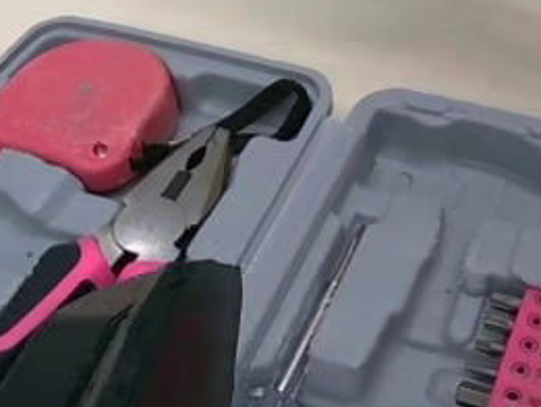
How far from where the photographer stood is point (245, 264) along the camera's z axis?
23.1cm

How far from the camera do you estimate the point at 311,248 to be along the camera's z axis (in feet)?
0.762

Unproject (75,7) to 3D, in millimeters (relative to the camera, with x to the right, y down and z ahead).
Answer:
(-77, -79, 351)

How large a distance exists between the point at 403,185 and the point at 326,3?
0.111 metres

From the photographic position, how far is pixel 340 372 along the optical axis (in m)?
0.207

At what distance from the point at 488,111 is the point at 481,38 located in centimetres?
6.5

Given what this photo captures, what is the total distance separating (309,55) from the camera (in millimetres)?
312

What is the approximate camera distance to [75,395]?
0.067 m

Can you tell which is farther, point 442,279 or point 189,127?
point 189,127

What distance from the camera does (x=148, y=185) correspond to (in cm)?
25.8

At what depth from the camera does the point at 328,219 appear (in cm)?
23.9

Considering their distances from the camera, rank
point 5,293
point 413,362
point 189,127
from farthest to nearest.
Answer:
point 189,127, point 5,293, point 413,362

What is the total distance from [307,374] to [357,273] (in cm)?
3.2

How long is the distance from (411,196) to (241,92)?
0.255ft

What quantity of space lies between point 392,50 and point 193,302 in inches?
9.44

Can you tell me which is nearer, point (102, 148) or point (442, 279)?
point (442, 279)

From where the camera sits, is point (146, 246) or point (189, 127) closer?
point (146, 246)

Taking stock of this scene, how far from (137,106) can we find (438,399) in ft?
0.450

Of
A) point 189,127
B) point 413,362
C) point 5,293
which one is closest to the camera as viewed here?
point 413,362

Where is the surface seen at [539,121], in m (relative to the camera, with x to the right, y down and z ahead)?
(0.084, -0.026, 0.245)

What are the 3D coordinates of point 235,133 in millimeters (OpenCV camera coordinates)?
(-10, -23, 276)

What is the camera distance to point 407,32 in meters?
0.314

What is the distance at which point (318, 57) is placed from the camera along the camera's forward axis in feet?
1.019
